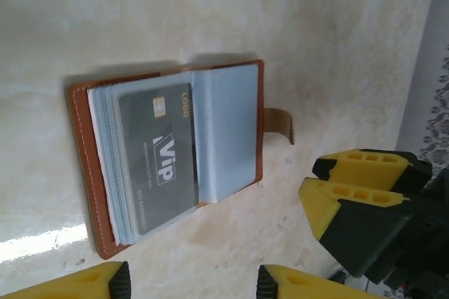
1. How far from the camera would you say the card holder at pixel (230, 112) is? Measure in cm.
It's 22.7 centimeters away.
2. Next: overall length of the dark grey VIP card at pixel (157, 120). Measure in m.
Probably 0.085 meters.
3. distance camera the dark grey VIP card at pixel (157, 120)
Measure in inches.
That's 7.2 inches.
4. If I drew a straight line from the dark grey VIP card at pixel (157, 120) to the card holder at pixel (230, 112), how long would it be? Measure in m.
Just about 0.065 meters.
